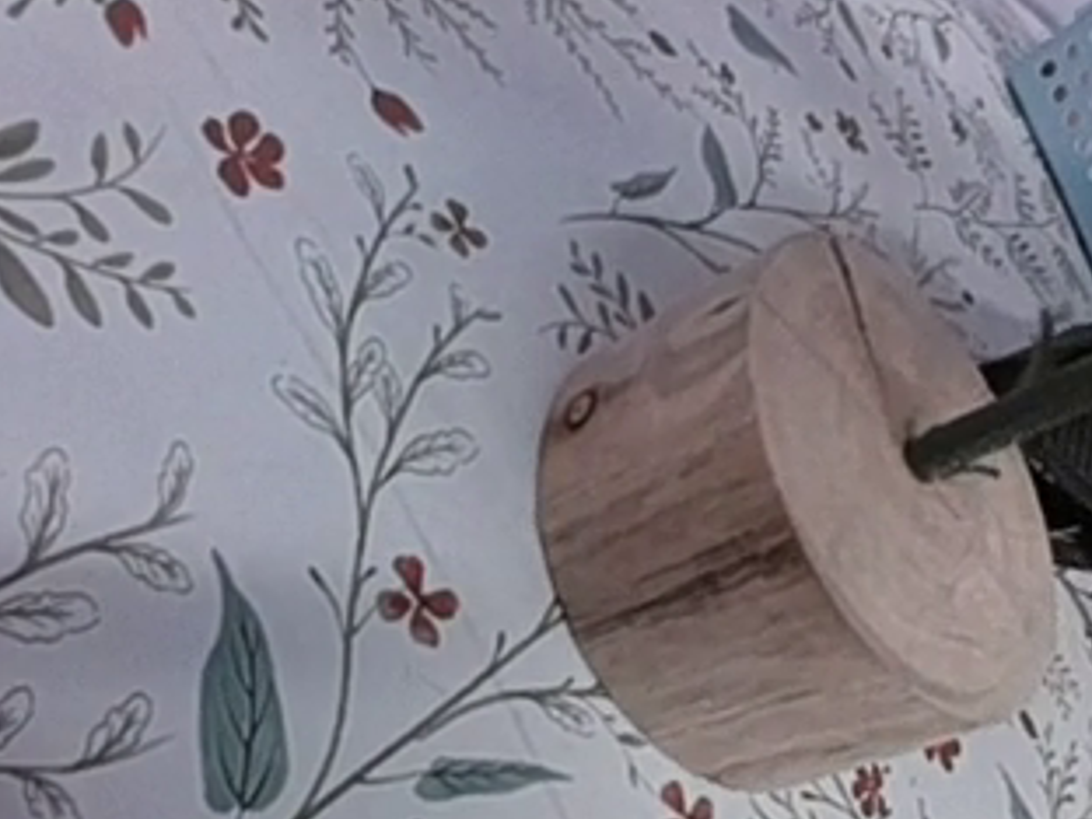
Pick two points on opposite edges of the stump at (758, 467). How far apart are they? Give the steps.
True size ≈ 8.3 cm
Endpoints: (683, 309), (894, 751)
Size in the image = √((894 − 683)² + (751 − 309)²) = 490 px
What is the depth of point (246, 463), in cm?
16.4
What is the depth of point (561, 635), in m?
0.197
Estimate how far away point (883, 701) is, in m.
0.185
